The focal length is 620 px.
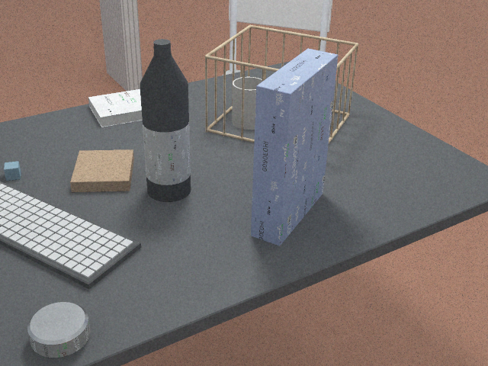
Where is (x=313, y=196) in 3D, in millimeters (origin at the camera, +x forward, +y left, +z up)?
(1199, -134, -26)

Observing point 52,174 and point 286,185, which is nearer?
point 286,185

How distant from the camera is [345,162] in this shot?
1364 millimetres

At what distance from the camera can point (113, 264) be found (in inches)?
40.68

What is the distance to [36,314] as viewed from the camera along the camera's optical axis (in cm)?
90.0

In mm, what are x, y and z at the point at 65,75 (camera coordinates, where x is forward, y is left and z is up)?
(3750, 1086, 651)

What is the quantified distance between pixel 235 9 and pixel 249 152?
130.4 cm

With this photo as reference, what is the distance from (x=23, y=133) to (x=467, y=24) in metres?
4.186

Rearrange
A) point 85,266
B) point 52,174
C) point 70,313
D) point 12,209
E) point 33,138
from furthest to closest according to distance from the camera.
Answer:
point 33,138 → point 52,174 → point 12,209 → point 85,266 → point 70,313

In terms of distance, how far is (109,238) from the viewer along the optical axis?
108.7cm

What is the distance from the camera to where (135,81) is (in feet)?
11.623

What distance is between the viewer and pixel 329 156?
1385 millimetres

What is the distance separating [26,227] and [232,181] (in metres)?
0.416

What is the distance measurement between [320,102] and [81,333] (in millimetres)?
550

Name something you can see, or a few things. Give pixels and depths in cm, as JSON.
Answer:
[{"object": "book", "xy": [117, 107], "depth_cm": 150.8}, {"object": "can", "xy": [59, 329], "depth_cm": 87.6}]

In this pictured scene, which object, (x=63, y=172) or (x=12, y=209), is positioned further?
(x=63, y=172)

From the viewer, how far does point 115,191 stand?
48.94 inches

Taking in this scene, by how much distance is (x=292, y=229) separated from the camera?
114.2 cm
